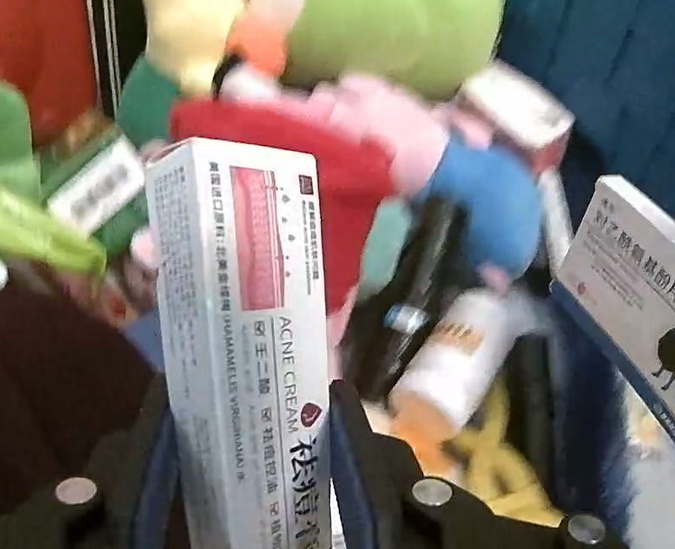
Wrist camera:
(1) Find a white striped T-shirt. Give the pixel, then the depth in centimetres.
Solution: I don't see the white striped T-shirt anywhere in the frame.
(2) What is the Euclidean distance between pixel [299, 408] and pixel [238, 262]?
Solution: 3.6 centimeters.
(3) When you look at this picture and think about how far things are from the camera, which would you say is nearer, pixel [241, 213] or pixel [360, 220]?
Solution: Pixel [241, 213].
